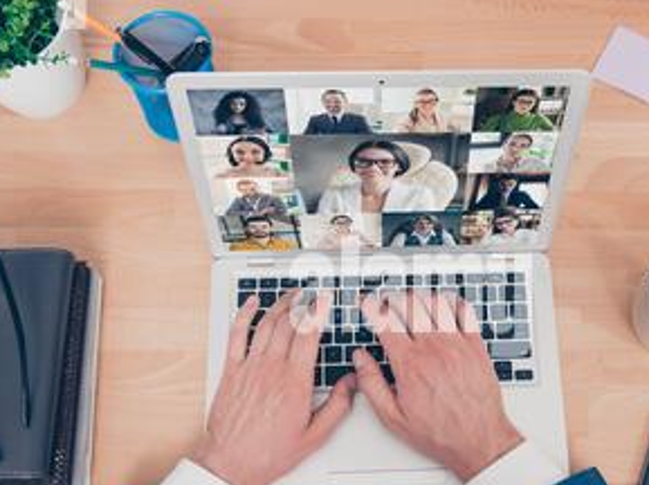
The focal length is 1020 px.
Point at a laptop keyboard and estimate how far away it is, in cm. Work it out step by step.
Location: (355, 331)
Edge pixels: (236, 304), (531, 324)
Apparent span = sqrt((531 - 236)^2 + (324 - 304)^2) = 296 px
Physical span ≈ 26.6 cm
Distance from the camera = focal length * physical span / apparent span = 1020 * 26.6 / 296 = 91.7 cm
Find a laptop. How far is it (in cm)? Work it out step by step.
Location: (389, 227)
Edge pixels: (272, 75), (564, 465)
Apparent span = sqrt((564 - 272)^2 + (465 - 75)^2) = 487 px
Physical span ≈ 41.1 cm
Distance from the camera = focal length * physical span / apparent span = 1020 * 41.1 / 487 = 86.1 cm
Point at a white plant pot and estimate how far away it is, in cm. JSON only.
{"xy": [39, 79], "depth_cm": 92.6}
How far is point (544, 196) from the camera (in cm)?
86.4
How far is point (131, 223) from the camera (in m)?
0.958
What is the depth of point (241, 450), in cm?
85.9
